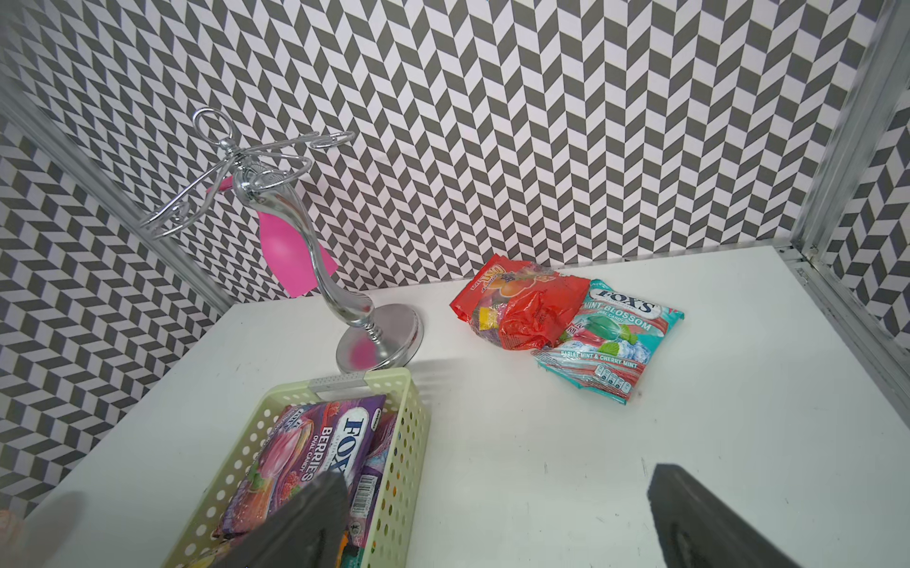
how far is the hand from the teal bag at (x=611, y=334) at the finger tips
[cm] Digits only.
35.3
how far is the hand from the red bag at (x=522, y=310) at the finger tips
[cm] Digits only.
34.3
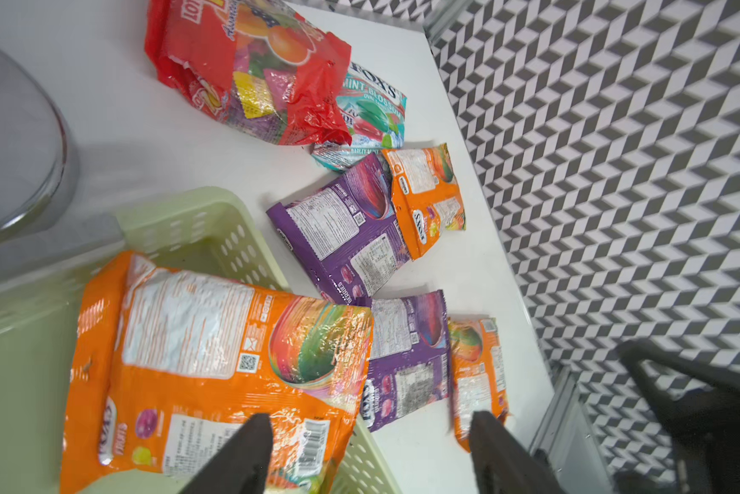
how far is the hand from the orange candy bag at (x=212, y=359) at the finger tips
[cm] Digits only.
12.6
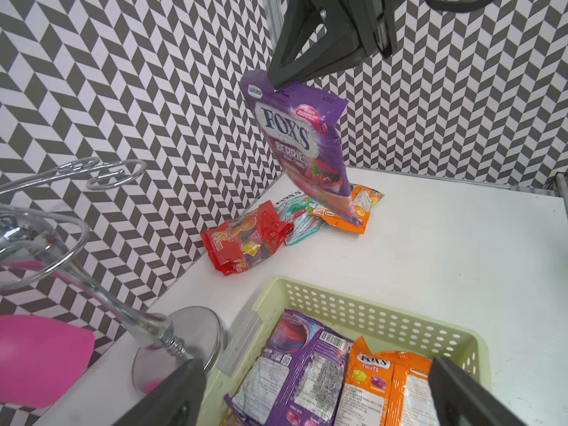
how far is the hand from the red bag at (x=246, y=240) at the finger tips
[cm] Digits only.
40.4
